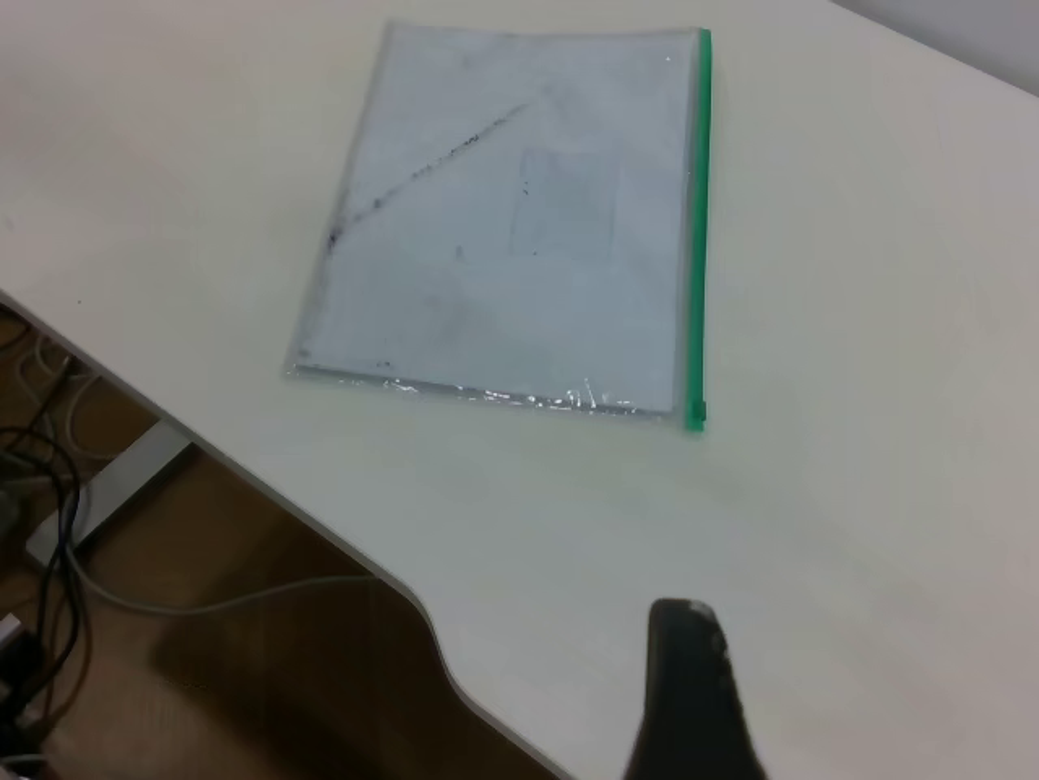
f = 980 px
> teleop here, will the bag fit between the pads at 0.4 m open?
Yes.
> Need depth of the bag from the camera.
0.629 m.
